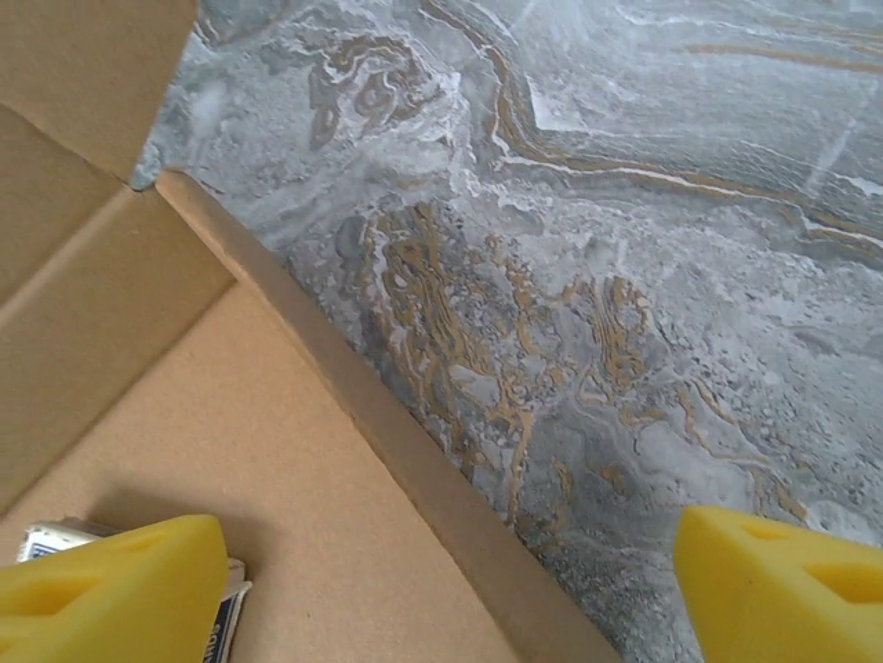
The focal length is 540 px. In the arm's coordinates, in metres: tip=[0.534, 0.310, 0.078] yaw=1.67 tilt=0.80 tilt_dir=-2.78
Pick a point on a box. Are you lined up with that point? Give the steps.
Box: pixel (175, 383)
Where the gripper would land if lowered straight down: (487, 530)
Gap right in the picture ~ -0.110 m
Gap up in the picture ~ 0.047 m
Picture right, in the arm's axes = (cos(yaw), sin(yaw)) = (cos(1.67), sin(1.67)) = (-0.099, 0.995)
Picture up, in the arm's axes = (-sin(yaw), cos(yaw)) = (-0.995, -0.099)
Move = gap right * picture right + gap up * picture up = -0.110 * (-0.099, 0.995) + 0.047 * (-0.995, -0.099) = (-0.036, -0.114) m
Goal = tip + move = (0.534, 0.310) + (-0.036, -0.114) = (0.498, 0.196) m
Length of the move = sqrt((-0.036)**2 + (-0.114)**2) = 0.120 m
Lined up (within 0.02 m)? 0.120 >= 0.02, so no
